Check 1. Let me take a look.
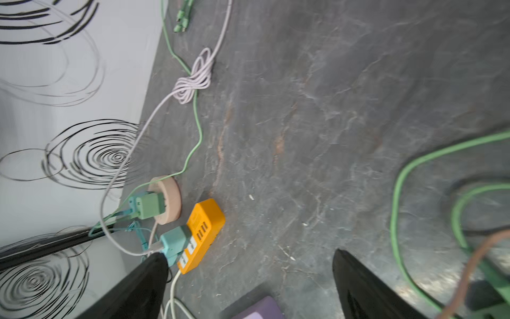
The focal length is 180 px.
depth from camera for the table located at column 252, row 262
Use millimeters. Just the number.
269

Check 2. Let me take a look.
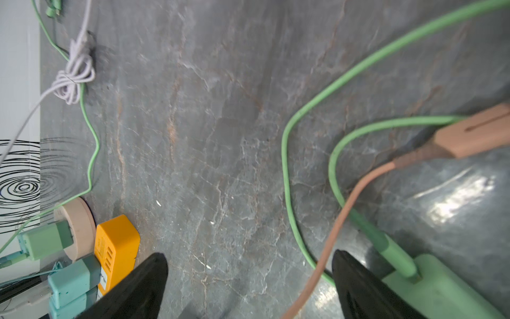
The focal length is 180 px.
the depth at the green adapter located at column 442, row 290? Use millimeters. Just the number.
77

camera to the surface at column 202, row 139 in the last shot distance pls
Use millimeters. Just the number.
161

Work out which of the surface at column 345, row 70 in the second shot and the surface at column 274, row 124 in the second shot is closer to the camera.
surface at column 345, row 70 in the second shot

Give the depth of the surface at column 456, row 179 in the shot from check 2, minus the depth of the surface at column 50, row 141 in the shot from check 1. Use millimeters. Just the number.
-382

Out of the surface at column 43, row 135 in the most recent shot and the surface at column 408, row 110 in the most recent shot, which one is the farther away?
surface at column 43, row 135 in the most recent shot

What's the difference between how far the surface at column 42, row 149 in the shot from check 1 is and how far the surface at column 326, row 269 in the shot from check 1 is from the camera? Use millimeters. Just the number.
274

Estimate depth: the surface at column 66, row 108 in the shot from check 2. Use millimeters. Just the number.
305

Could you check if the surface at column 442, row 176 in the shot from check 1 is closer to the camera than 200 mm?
yes

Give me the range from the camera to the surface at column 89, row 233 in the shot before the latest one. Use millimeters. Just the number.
774

